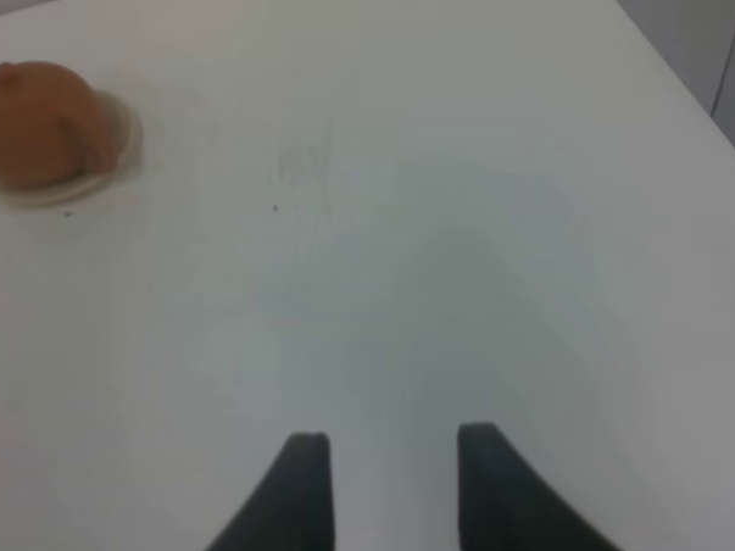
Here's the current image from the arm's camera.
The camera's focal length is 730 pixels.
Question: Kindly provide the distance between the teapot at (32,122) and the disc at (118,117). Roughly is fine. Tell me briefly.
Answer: Roughly 9 centimetres in a straight line.

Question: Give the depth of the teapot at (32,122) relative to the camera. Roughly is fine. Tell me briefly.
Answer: 46 centimetres.

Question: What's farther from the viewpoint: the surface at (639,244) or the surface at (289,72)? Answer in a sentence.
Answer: The surface at (289,72) is the farther one.

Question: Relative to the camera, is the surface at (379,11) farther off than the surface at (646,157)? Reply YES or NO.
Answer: YES

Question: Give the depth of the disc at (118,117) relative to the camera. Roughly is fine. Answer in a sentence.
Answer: The depth is 55 centimetres.

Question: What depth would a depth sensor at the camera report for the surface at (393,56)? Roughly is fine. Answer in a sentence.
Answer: That's 56 centimetres.

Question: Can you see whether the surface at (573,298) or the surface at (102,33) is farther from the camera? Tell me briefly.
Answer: Probably the surface at (102,33).

